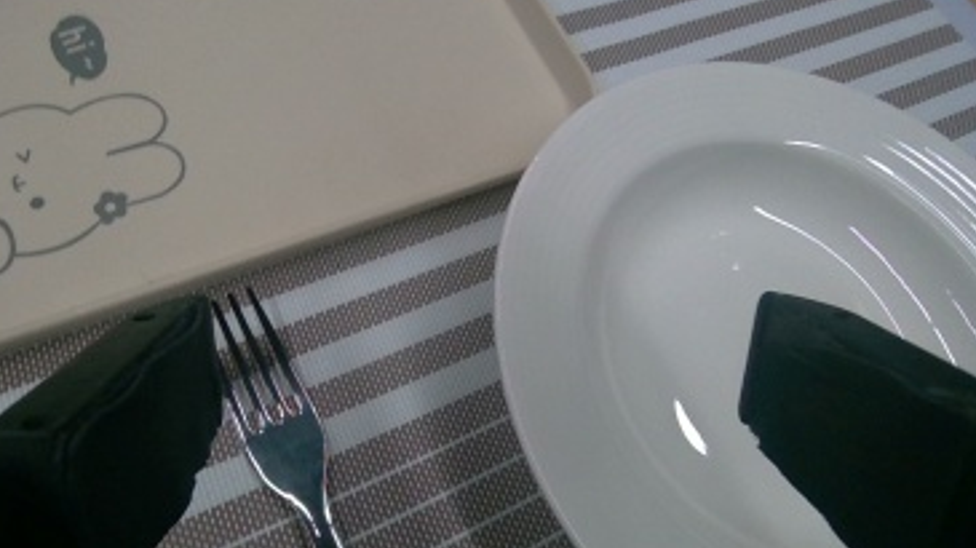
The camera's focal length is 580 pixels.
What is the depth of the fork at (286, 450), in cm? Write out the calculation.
Physical size ≈ 2.2 cm
Edge pixels: (251, 462), (322, 439)
Size in pixels = √((322 − 251)² + (462 − 439)²) = 75 px
Depth = focal length × physical size ÷ size in pixels = 580 × 2.2 ÷ 75 = 17.0 cm
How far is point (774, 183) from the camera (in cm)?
22.1
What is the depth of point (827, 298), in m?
0.216
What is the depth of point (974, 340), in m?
0.200
